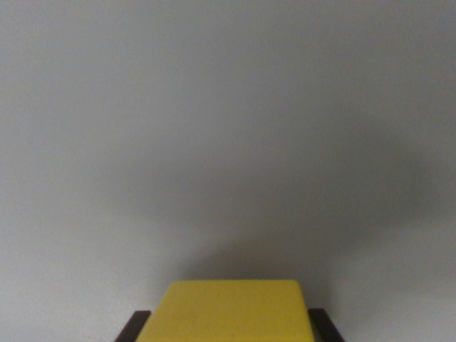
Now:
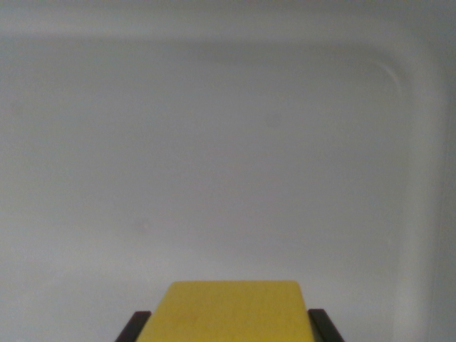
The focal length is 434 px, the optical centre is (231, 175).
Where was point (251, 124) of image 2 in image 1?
[224, 54]
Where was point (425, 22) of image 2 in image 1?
out of view
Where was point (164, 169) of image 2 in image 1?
out of view
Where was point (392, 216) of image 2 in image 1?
out of view
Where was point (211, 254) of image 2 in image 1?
out of view
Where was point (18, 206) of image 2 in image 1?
out of view
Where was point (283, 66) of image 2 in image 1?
out of view
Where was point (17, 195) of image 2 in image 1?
out of view
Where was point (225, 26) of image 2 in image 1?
out of view
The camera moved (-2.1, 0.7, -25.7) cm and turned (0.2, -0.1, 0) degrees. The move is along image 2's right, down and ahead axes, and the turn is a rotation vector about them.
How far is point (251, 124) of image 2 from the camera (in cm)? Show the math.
Same point in image 1: (224, 54)
Lens distortion: small
Without the rotation = (224, 54) rotated by (-0.2, 0.1, 0) degrees = (225, 56)
Disparity in y = 56 - 124 = -68 px
Pixels from centre = 56 - 175 = -119 px
Depth = (focal length · move down - pixels from centre · move ahead) / disparity = (434 · 0.7 - (-119) · (-25.7)) / (-68) = (303.8 - 3058.3) / (-68) = -2754.5 / (-68) = 40.5 cm
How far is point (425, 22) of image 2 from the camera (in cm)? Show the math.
Same point in image 1: out of view, so can't triangulate
Depth ≈ 37.8 cm
